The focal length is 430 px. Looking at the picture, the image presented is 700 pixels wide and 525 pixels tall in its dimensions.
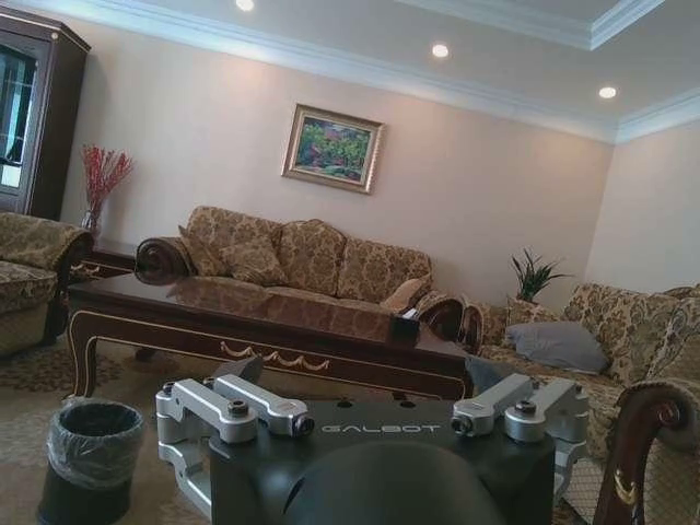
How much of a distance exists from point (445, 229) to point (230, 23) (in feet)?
8.476

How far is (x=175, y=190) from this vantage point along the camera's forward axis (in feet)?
12.256

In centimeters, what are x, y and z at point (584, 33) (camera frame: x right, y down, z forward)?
(163.4, -157.9, 289.0)

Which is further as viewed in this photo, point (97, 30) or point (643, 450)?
point (97, 30)

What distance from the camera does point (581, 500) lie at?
1.638m

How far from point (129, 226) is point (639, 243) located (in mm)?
4290

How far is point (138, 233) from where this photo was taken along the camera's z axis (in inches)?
147.16

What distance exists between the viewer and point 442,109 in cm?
385.4

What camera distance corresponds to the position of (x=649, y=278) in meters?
3.300

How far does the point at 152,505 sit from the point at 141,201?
9.864 ft

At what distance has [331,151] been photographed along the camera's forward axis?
3.800 m

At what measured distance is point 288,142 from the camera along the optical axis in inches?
148.21

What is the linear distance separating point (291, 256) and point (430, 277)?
113.3cm

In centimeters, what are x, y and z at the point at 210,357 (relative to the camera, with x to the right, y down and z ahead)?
(-55.2, 38.0, 176.8)

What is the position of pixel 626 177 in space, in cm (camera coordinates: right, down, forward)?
(250.4, -77.8, 377.6)

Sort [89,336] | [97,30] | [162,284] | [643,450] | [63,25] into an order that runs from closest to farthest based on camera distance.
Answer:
1. [643,450]
2. [89,336]
3. [162,284]
4. [63,25]
5. [97,30]

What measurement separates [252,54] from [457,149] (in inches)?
78.54

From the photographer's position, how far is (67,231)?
2.248 metres

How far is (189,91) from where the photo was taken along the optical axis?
3684 mm

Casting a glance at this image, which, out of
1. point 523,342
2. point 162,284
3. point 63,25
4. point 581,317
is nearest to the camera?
point 162,284

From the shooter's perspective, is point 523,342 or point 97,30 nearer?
point 523,342

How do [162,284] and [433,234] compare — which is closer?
[162,284]

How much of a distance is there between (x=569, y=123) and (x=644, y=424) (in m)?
3.345
